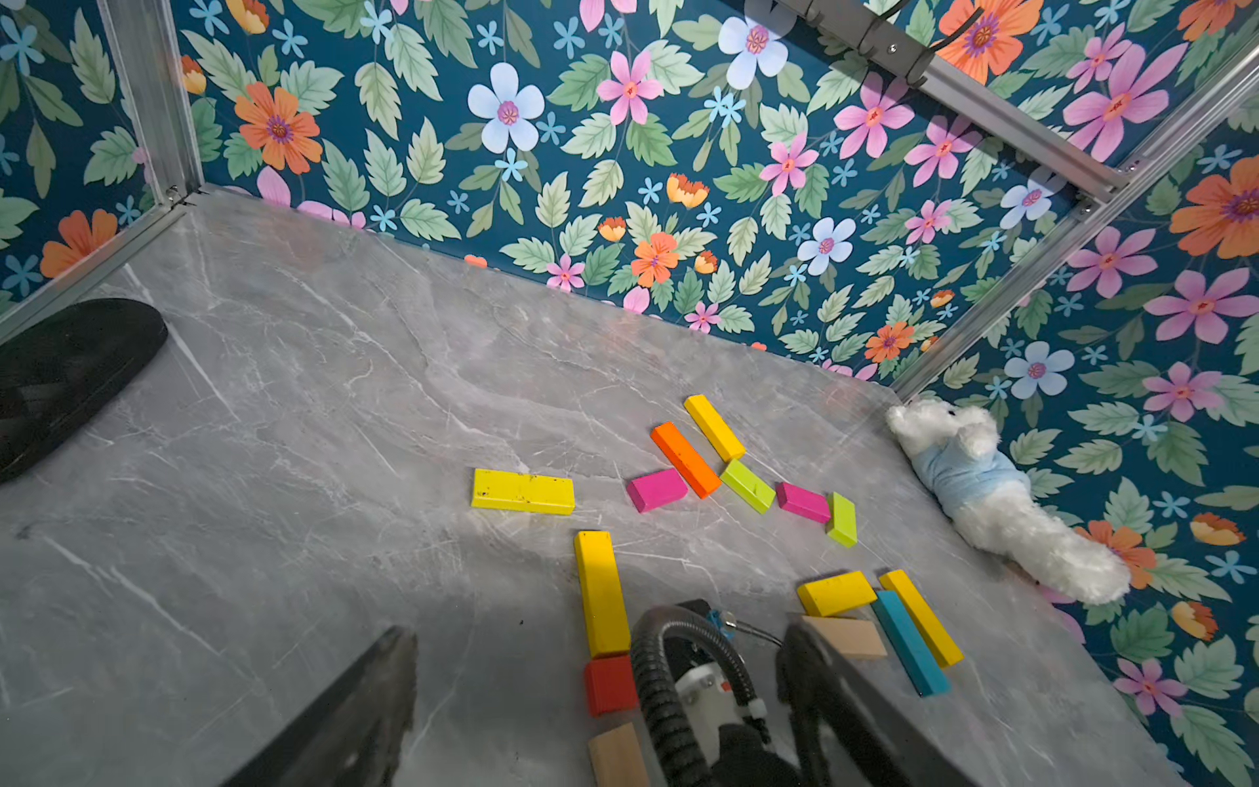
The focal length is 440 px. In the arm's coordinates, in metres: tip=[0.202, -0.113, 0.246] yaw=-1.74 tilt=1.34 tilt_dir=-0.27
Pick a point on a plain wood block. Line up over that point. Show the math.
Plain wood block: at (605, 747)
Going straight down, the gripper lands: below the picture
Offset right in the picture: about 0.089 m
Offset up in the picture: about 0.035 m
Picture right, in the arm's axes = (cos(yaw), sin(yaw)) = (cos(-1.74), sin(-1.74)) = (-0.168, -0.986)
Picture up, in the arm's axes = (-sin(yaw), cos(yaw)) = (0.986, -0.168)
Move = offset right * picture right + offset up * picture up = 0.089 * (-0.168, -0.986) + 0.035 * (0.986, -0.168) = (0.020, -0.094) m
Goal = tip + move = (0.202, -0.113) + (0.020, -0.094) = (0.222, -0.207) m
Distance to move = sqrt(0.020^2 + (-0.094)^2) = 0.096 m
Lined up before moving (within 0.02 m)? 0.096 >= 0.02, so no
